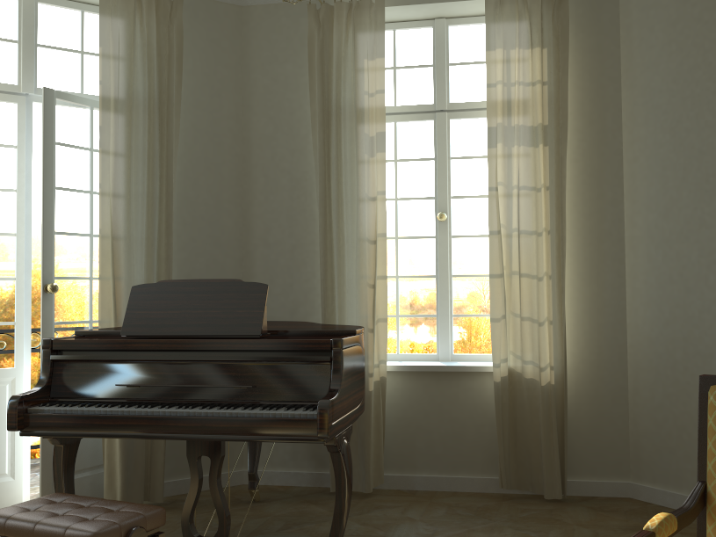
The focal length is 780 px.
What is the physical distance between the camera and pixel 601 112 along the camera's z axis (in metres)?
5.19

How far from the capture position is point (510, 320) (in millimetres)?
5197

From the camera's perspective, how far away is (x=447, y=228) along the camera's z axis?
18.6 feet

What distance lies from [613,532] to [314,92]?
11.2 ft

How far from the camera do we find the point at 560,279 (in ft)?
16.7

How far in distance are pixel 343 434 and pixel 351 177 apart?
7.34ft

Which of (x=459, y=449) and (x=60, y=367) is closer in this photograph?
(x=60, y=367)

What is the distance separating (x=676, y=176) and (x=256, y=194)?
288 cm

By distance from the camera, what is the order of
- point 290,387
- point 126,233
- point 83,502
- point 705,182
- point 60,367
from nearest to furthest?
point 83,502 → point 290,387 → point 60,367 → point 705,182 → point 126,233

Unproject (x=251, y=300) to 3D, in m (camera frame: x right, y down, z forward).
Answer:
(-0.51, 0.15, 3.77)

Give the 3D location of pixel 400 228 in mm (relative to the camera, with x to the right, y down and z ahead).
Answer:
(315, -301, 5793)

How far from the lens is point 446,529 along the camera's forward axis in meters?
4.47

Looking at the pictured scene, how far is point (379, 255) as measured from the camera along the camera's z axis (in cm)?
532

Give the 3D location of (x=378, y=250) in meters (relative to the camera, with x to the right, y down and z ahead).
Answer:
(0.14, -0.13, 5.32)

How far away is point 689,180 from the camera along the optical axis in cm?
472

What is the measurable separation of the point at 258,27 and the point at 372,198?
1.61 m

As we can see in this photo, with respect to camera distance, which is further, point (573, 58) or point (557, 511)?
point (573, 58)

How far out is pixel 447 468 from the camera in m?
5.35

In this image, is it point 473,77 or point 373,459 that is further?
point 473,77

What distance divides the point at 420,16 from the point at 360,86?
0.82 metres

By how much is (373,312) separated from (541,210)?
4.26ft

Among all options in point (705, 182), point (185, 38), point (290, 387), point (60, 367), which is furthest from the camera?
point (185, 38)

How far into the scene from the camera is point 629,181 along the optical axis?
5105 mm
